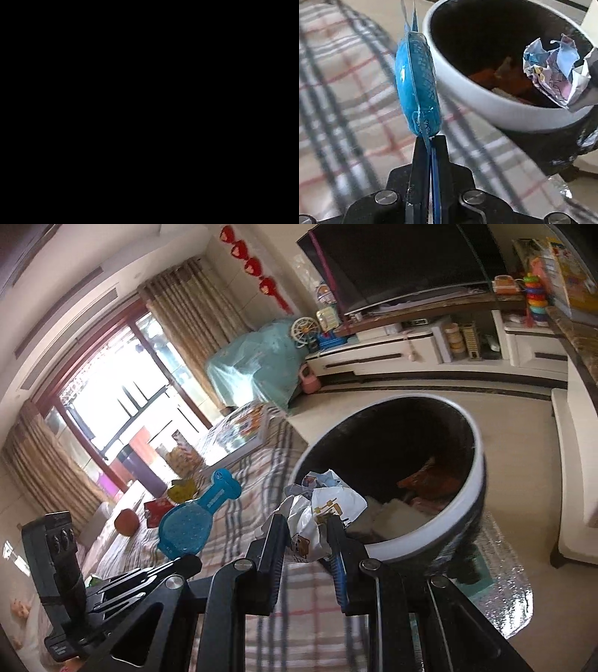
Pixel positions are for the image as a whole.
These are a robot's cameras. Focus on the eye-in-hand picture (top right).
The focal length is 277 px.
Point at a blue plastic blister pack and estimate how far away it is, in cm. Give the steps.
Location: (417, 83)
Endpoints: (400, 102), (437, 96)
Span in pixels = √((437 − 400)² + (102 − 96)²) = 37 px
True span ≈ 1.5 cm
Distance from the camera = focal length × true span / span in pixels = 277 × 1.5 / 37 = 11.2 cm
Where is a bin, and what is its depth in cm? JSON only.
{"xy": [485, 101], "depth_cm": 21.1}
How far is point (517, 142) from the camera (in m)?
0.217
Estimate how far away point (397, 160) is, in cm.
18.3
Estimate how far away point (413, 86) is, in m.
0.105
